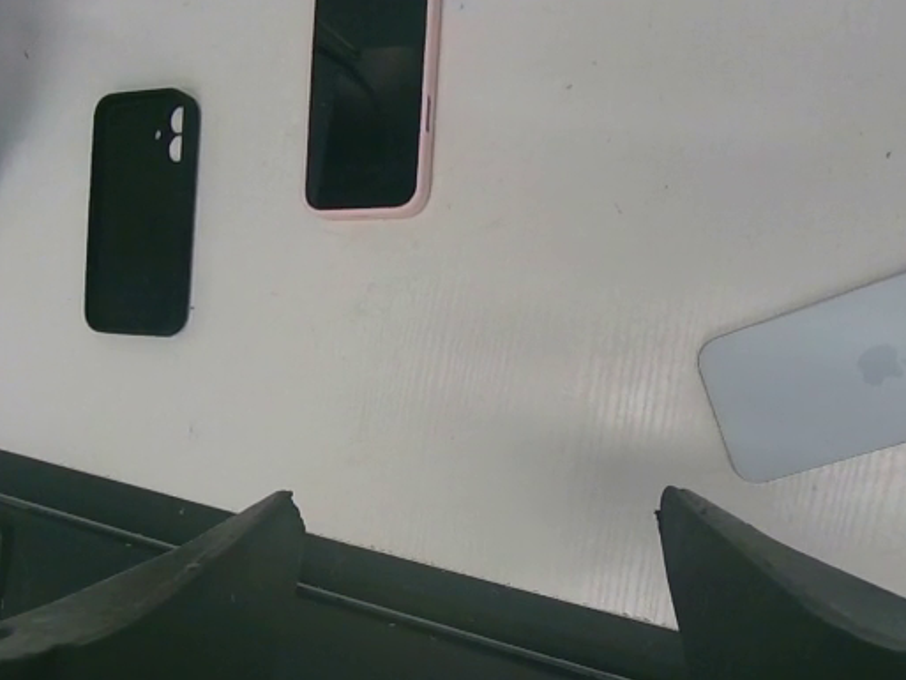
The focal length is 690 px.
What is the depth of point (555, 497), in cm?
35.4
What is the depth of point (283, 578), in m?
0.135
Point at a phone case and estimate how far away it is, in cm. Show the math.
Pixel: (149, 129)
Endpoints: (135, 334), (148, 91)
Size in pixels = sqrt((148 - 135)^2 + (334 - 91)^2) = 243 px
Actual size ≈ 15.3 cm
Depth = focal length * actual size / size in pixels = 690 * 15.3 / 243 = 43.4 cm
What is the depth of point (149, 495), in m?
0.437
